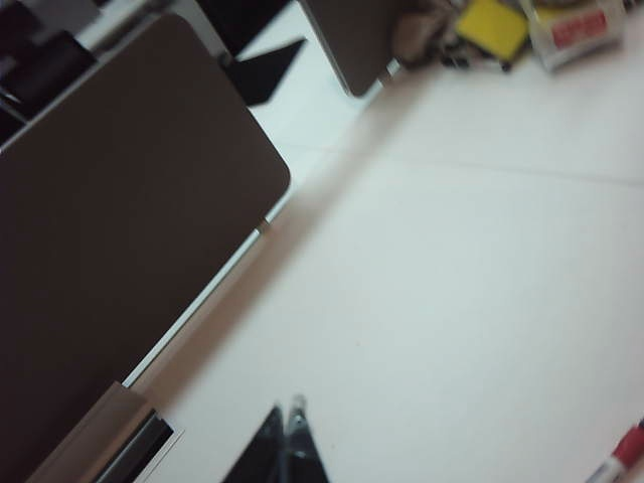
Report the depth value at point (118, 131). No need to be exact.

58 cm

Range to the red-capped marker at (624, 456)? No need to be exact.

35 cm

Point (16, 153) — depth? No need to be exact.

50 cm

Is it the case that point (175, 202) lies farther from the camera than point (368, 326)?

yes

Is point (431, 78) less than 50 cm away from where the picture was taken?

no

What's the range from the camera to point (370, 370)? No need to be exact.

52 cm

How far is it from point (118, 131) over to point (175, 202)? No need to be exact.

12 cm

